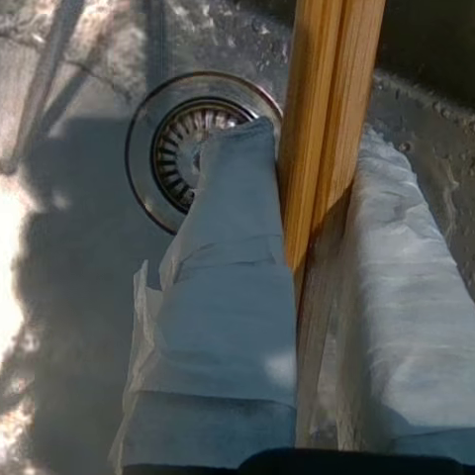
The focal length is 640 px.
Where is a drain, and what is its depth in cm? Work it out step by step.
Position in the image: (207, 102)
Endpoints: (134, 190), (245, 81)
Size in the image = √((245 - 134)² + (190 - 81)²) = 156 px
Real size ≈ 11.4 cm
Depth = focal length · real size / size in the image = 640 · 11.4 / 156 = 46.8 cm
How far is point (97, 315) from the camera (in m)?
0.406
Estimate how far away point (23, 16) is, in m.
0.420
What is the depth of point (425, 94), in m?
0.506
